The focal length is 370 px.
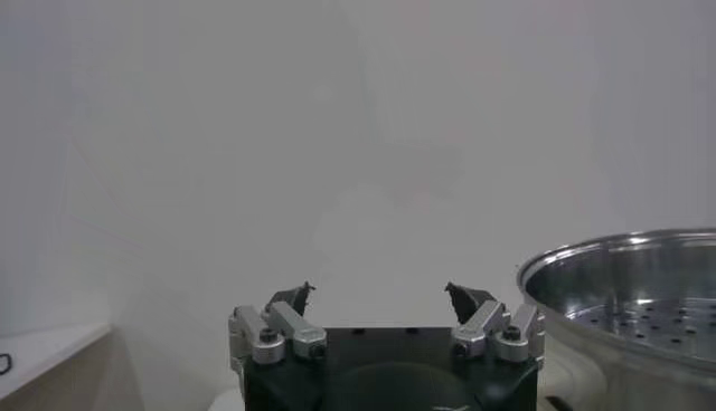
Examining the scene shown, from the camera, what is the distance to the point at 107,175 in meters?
0.613

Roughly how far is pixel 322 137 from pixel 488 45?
316 millimetres

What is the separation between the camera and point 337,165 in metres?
0.620

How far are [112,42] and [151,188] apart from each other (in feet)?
0.793

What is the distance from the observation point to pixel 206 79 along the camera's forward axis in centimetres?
60.1

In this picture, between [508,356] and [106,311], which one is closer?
[508,356]

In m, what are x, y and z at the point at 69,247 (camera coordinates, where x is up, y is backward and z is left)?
(-0.069, -0.624, 0.497)

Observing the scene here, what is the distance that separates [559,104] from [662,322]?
391 mm

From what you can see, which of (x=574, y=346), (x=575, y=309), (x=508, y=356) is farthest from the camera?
(x=575, y=309)

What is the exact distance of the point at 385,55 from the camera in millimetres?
604

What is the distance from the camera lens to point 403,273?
64.4 centimetres

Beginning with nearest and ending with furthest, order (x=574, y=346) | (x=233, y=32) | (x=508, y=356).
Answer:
1. (x=508, y=356)
2. (x=574, y=346)
3. (x=233, y=32)

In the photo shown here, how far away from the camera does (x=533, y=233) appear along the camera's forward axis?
645 mm

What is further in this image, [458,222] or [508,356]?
[458,222]

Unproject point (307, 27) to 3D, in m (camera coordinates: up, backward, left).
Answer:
(0.292, -0.595, 0.086)

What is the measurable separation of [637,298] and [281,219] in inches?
19.62

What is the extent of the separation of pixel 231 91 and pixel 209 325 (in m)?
0.405

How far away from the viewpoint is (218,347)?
0.650 metres

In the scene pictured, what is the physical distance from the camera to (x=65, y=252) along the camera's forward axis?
62.5cm

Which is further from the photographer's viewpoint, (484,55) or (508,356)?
(484,55)

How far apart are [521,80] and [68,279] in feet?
2.780

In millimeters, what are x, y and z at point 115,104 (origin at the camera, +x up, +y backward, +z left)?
(170, -602, 403)

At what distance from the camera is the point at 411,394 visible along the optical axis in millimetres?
124
